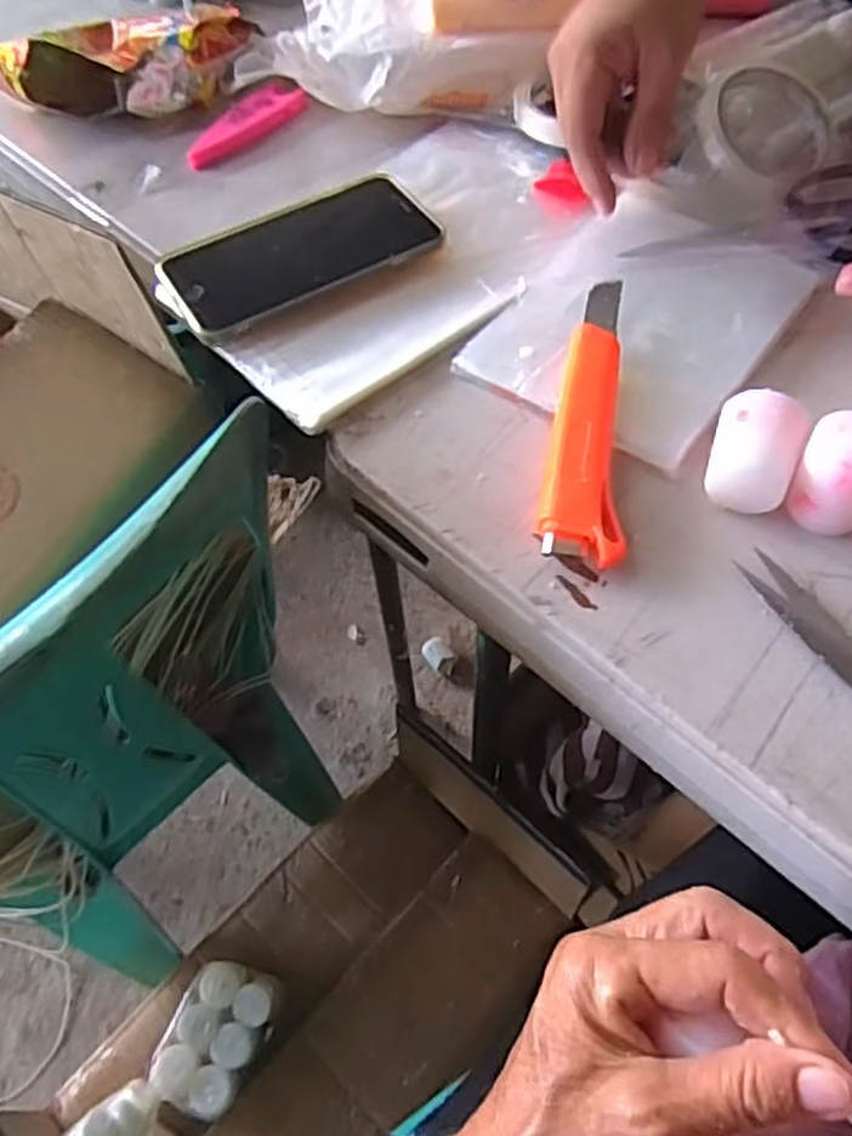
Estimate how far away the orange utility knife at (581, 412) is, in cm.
38.8
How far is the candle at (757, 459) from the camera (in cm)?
36.3
